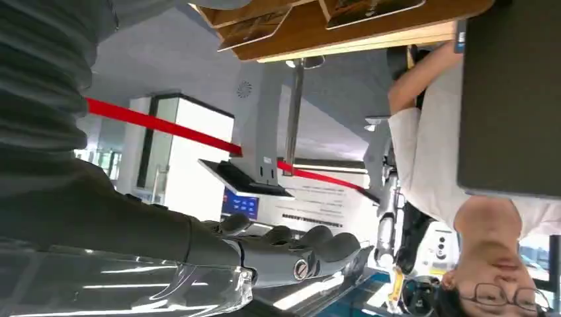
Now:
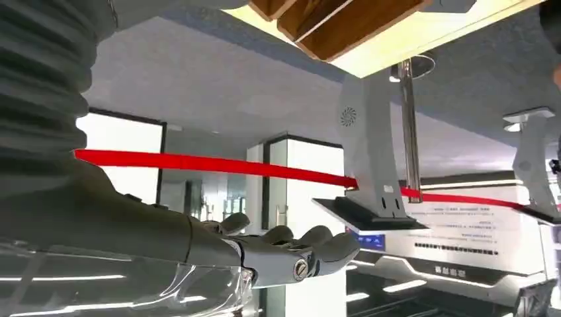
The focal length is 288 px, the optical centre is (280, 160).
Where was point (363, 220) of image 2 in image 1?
[242, 183]
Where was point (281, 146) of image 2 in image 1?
[171, 103]
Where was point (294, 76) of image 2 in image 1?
[197, 35]
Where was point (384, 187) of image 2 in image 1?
[263, 158]
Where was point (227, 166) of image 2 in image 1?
[116, 113]
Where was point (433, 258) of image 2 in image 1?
[294, 227]
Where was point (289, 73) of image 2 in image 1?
[193, 31]
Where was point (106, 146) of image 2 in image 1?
out of view
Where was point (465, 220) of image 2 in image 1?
[324, 198]
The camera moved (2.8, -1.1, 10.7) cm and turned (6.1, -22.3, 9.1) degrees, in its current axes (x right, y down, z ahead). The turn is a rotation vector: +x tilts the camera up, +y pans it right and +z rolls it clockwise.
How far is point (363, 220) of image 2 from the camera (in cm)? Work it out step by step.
In image 1: (242, 183)
Lens distortion: small
Corrected for the turn = (242, 183) rotated by (-6.1, 22.3, -9.1) degrees = (363, 212)
Shift in y = 212 − 220 = -8 px, too small to triangulate
Depth by eye ≈ 114.1 cm
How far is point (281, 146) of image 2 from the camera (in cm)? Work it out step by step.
In image 1: (171, 103)
Lens distortion: small
Corrected for the turn = (171, 103) rotated by (-6.1, 22.3, -9.1) degrees = (284, 145)
Shift in x = 284 − 281 = 3 px, too small to triangulate
Depth by eye ≈ 353.8 cm
